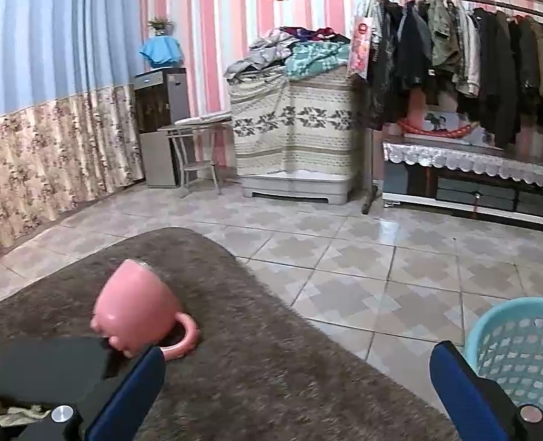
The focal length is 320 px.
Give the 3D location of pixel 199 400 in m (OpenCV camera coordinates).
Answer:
(-0.057, 0.135, 0.217)

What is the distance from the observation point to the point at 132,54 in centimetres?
252.9

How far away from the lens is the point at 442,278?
1.183 m

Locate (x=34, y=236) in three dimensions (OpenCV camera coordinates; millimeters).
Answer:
(-1830, 66, 2022)

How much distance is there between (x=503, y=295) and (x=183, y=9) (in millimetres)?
3065

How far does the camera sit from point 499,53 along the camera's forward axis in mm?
1219

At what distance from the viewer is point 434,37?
131.4cm

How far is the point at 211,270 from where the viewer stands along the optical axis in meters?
0.391

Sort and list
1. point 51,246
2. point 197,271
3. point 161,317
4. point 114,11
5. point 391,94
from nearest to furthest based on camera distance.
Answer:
1. point 161,317
2. point 197,271
3. point 391,94
4. point 51,246
5. point 114,11

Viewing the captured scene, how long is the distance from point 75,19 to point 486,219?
335.5cm

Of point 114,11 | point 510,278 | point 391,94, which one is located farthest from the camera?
point 114,11

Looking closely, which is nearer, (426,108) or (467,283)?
(467,283)

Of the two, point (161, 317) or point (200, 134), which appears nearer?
point (161, 317)

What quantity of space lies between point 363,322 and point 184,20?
9.051 feet

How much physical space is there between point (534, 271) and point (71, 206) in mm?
3124

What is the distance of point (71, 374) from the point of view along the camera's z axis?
0.226 metres

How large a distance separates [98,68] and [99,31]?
0.343 m

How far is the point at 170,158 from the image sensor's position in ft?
8.555

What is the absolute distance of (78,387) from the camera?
21.5 centimetres

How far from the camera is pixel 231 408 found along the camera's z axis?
0.687 feet

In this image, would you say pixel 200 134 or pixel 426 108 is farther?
pixel 200 134

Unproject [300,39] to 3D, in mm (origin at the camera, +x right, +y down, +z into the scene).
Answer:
(163, -1184, 1876)

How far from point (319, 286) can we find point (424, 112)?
1.471 metres
